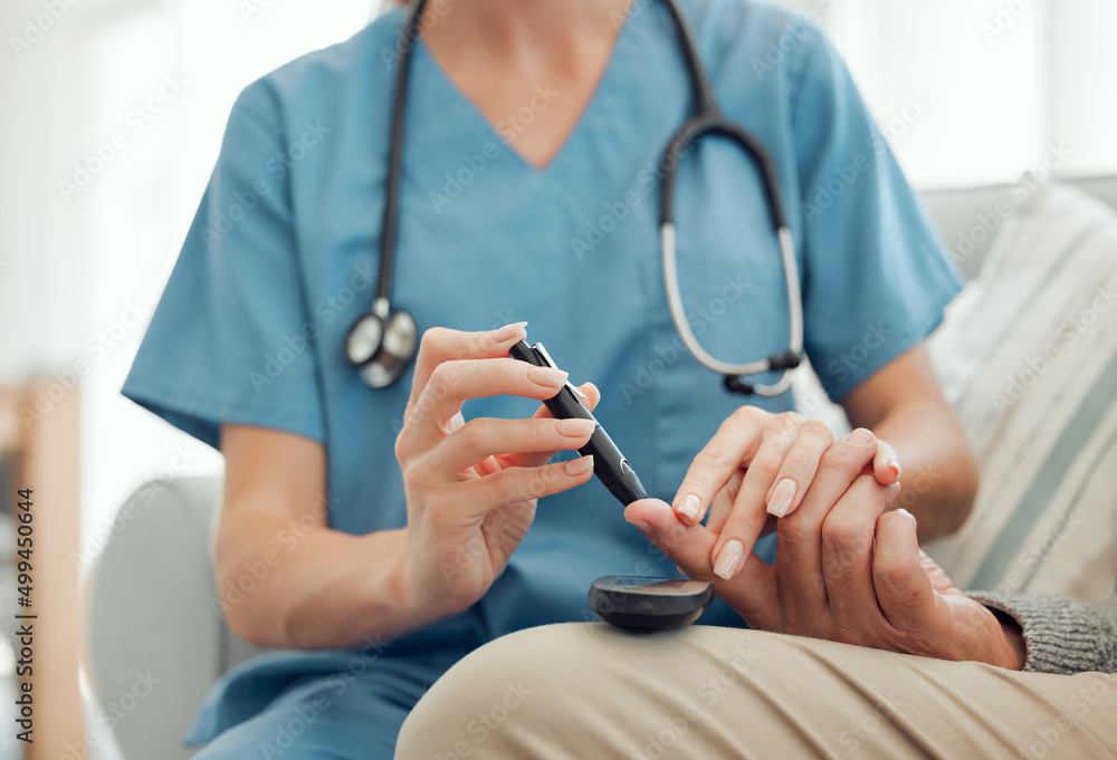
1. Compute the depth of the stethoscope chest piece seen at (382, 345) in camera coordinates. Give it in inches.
28 inches
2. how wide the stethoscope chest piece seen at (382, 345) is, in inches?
2 inches
